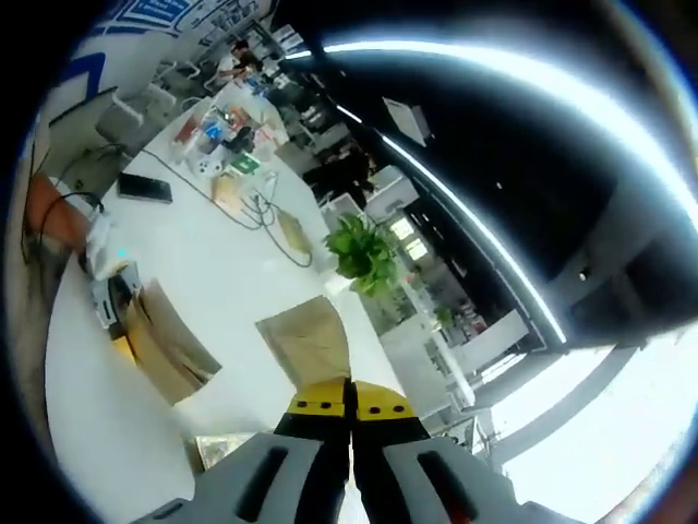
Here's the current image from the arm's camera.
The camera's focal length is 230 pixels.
Give the depth of the spot at pixel (471,195) relative to the camera. [feet] Roughly is fine.
12
For the spot at pixel (215,146) and the spot at pixel (513,255), which is farther from the camera?
spot at pixel (513,255)
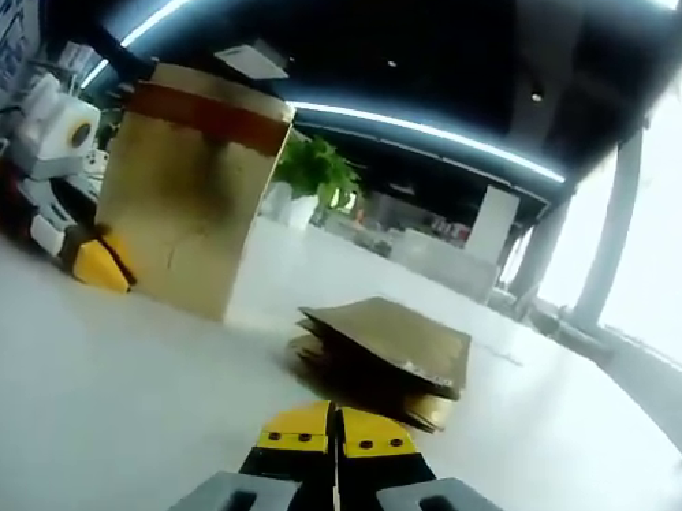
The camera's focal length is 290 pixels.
Give the depth of the spot at pixel (524,314) relative to the camera. [feet] Roughly is fine.
7
For the spot at pixel (256,111) and the spot at pixel (161,385), which is farther from the camera?
spot at pixel (256,111)
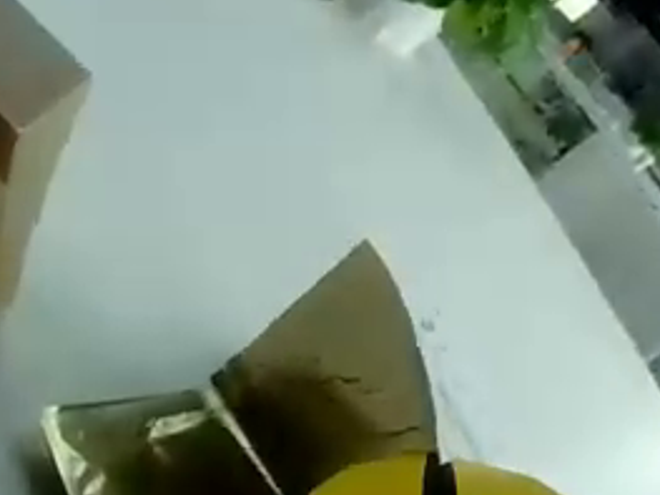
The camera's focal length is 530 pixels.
Give the depth of the spot at pixel (440,189) relative to the camera. [feet] Roughly is fine.
2
For the spot at pixel (568,330) and the spot at pixel (84,182), which is farther from the camera?
spot at pixel (568,330)
